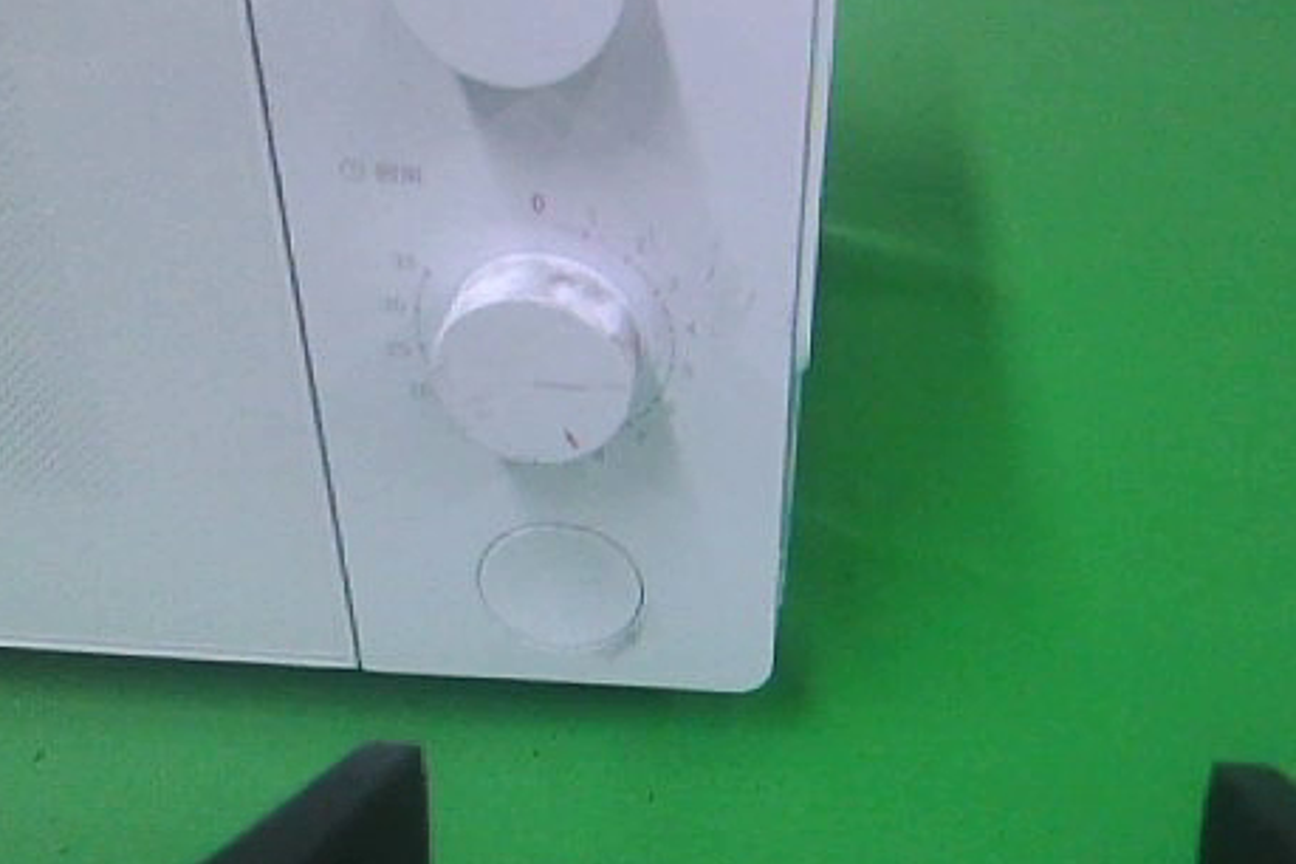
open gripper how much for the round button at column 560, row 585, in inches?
1.4
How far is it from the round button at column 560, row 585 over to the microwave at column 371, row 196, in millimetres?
93
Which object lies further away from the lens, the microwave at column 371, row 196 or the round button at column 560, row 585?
round button
